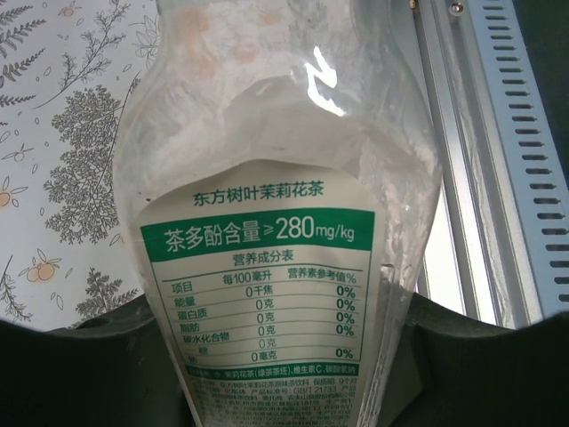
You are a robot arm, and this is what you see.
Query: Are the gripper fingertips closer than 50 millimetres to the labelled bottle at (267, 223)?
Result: No.
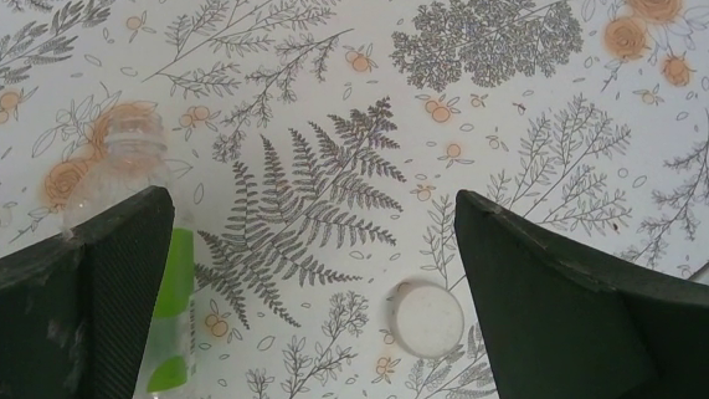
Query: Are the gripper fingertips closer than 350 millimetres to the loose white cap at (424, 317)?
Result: Yes.
